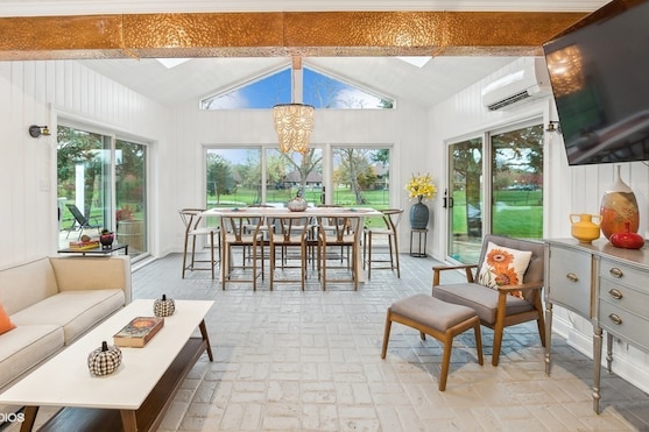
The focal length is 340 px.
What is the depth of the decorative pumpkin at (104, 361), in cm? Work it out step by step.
Endpoints: (103, 340), (103, 377)
True size ~ 16.9 cm
Size in the image = 377 - 340 = 37 px
Depth = focal length * true size / size in the image = 340 * 16.9 / 37 = 155.3 cm
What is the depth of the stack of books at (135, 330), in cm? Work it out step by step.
Endpoints: (121, 347), (156, 317)
True size ~ 26.4 cm
Size in the image = sqrt((156 - 121)**2 + (347 - 317)**2) = 46 px
Depth = focal length * true size / size in the image = 340 * 26.4 / 46 = 195.1 cm
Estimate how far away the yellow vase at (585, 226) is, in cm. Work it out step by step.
Endpoints: (570, 228), (601, 228)
True size ~ 20.0 cm
Size in the image = 601 - 570 = 31 px
Depth = focal length * true size / size in the image = 340 * 20.0 / 31 = 219.4 cm
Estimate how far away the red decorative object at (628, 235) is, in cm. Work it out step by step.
Endpoints: (624, 223), (644, 244)
True size ~ 16.9 cm
Size in the image = sqrt((644 - 624)**2 + (244 - 223)**2) = 29 px
Depth = focal length * true size / size in the image = 340 * 16.9 / 29 = 198.1 cm
